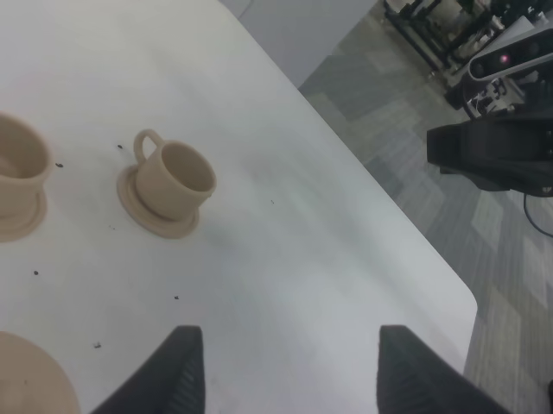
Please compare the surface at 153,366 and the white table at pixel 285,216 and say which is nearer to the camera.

It looks like the surface at 153,366 is nearer.

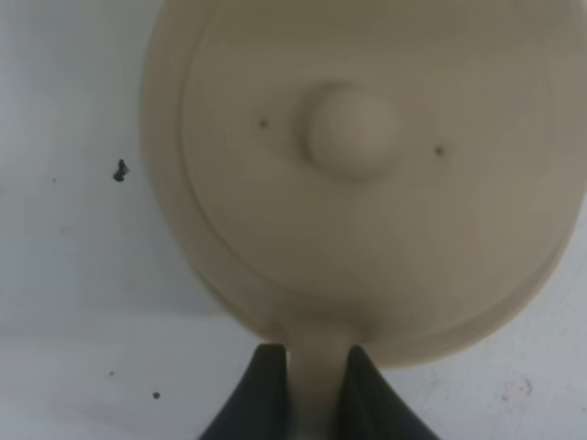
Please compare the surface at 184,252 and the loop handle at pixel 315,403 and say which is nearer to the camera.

It looks like the loop handle at pixel 315,403 is nearer.

